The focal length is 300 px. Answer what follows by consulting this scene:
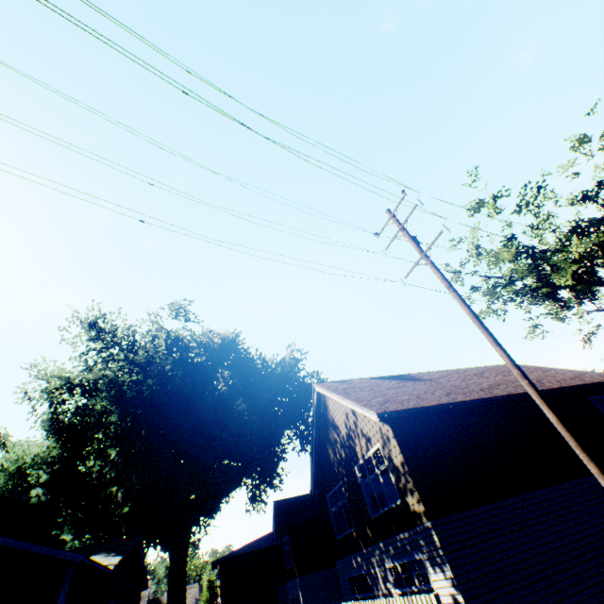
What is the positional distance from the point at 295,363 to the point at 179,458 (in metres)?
16.8

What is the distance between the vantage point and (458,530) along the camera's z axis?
367 inches

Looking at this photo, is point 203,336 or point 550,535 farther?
point 203,336

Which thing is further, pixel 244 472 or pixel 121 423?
pixel 244 472

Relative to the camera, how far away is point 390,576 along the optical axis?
11.4 m

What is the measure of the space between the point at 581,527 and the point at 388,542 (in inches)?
255

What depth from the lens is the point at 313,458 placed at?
59.5 feet

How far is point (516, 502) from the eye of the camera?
10.3 meters

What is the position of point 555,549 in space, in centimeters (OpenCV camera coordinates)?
(800, 783, 954)

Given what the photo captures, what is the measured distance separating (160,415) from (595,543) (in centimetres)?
2970

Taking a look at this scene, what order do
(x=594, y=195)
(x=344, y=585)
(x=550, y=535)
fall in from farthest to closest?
(x=594, y=195) > (x=344, y=585) > (x=550, y=535)

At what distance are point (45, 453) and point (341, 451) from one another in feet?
84.2

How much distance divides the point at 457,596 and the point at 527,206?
2427cm

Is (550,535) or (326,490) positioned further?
(326,490)

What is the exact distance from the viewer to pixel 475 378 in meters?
17.2

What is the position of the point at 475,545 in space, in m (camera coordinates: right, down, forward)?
(5.24, 7.38, 9.14)

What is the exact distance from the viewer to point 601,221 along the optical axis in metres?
21.5

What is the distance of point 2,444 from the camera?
181 feet

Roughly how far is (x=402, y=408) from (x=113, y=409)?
26.7 m

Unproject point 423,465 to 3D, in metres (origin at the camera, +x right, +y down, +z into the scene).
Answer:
(4.24, 5.72, 10.55)

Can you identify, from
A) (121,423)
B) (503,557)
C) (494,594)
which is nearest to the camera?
(494,594)

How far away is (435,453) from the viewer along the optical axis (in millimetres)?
10969

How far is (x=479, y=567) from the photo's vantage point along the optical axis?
28.8 ft
